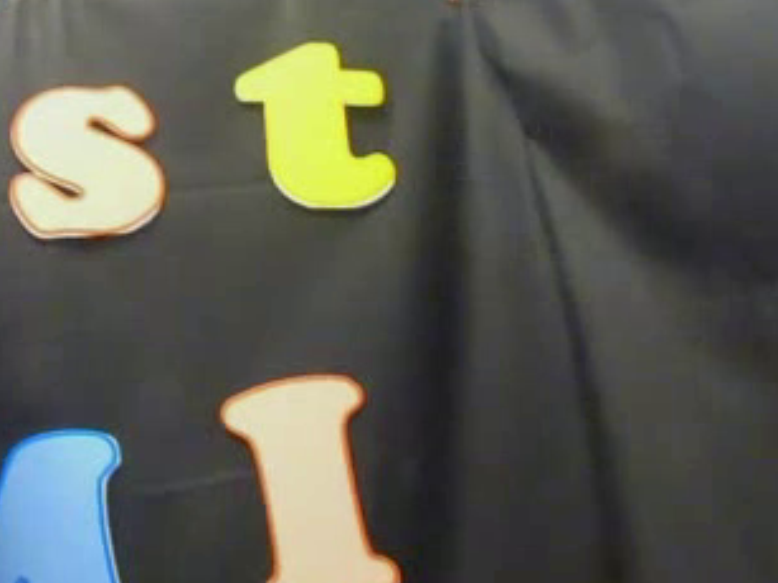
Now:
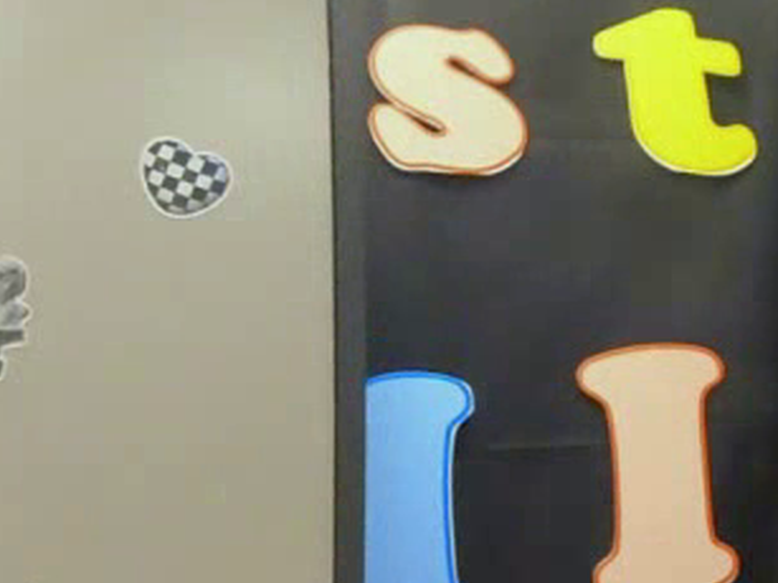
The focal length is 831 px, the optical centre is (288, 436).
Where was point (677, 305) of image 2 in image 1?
[315, 337]
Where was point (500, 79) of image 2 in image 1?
[140, 135]
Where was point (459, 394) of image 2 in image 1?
[106, 446]
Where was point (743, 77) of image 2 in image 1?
[385, 105]
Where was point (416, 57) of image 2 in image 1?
[58, 121]
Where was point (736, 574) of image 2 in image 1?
out of view
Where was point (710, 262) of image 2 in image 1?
[349, 292]
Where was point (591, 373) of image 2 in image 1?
[233, 412]
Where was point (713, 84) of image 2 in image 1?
[354, 116]
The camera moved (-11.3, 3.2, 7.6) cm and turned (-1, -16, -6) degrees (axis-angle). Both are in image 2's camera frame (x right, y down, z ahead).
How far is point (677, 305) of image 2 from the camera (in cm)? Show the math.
Match in image 1: (315, 337)
Lens distortion: too large to triangulate
Depth by eye ≈ 78.3 cm
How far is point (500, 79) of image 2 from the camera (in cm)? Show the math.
Match in image 1: (140, 135)
Lens distortion: too large to triangulate
Depth by eye ≈ 81.7 cm
